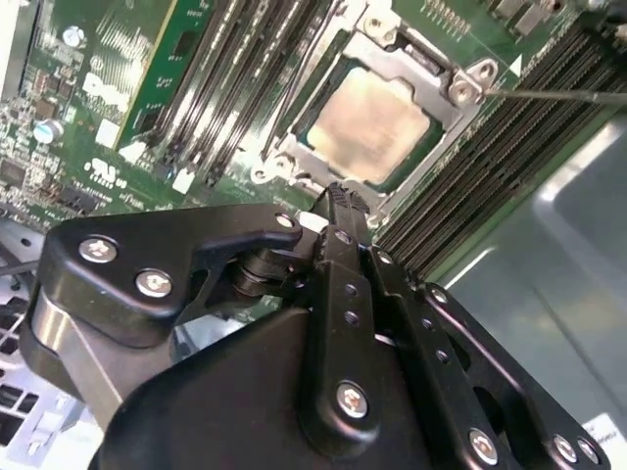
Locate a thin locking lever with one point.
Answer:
(563, 95)

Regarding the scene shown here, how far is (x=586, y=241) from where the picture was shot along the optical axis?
16.1 centimetres

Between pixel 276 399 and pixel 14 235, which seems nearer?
pixel 276 399

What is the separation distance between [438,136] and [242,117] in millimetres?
88

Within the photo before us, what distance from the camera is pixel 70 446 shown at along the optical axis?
6.76 inches

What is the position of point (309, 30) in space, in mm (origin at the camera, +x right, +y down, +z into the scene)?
(-1, -80, 153)

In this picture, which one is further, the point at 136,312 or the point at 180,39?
the point at 180,39

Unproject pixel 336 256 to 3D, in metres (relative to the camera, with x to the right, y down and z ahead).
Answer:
(0.007, 0.006, 0.111)

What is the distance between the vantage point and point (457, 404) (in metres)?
0.071

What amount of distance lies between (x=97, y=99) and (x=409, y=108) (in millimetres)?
136

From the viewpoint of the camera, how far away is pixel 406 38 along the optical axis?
0.152 m

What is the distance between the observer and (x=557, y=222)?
177mm

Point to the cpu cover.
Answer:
[436, 71]

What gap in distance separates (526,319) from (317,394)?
141 mm

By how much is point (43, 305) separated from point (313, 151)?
12.7 cm

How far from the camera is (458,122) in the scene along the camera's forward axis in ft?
0.560

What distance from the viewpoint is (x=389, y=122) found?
0.167m

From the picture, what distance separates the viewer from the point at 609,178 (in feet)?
0.546

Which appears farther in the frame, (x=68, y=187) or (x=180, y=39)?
(x=68, y=187)
